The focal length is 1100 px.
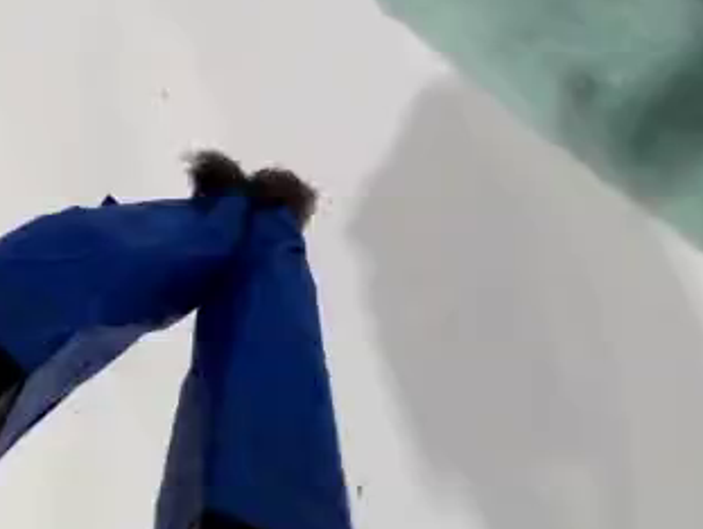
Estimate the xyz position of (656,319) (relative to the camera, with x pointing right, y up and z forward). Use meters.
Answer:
(0.057, -0.011, 0.221)

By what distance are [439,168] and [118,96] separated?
0.094 meters

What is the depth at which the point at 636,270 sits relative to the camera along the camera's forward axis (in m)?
0.222

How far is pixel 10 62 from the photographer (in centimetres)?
30.7

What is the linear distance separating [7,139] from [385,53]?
4.78 inches

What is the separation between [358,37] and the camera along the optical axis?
0.823 feet

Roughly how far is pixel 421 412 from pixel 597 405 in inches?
1.50

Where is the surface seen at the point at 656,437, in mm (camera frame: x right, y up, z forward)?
(57, -33, 221)

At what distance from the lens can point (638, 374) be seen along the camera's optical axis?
0.223 m

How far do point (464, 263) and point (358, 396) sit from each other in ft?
0.130

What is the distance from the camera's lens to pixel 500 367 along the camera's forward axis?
9.28 inches

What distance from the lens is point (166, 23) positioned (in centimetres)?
27.8

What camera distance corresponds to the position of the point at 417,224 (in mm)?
244

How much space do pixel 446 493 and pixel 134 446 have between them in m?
0.088

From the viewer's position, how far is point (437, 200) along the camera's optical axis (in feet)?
0.794

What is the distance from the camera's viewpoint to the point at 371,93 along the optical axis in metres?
0.250

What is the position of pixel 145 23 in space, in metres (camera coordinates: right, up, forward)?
(-0.053, 0.062, 0.282)

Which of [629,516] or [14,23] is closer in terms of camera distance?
[629,516]
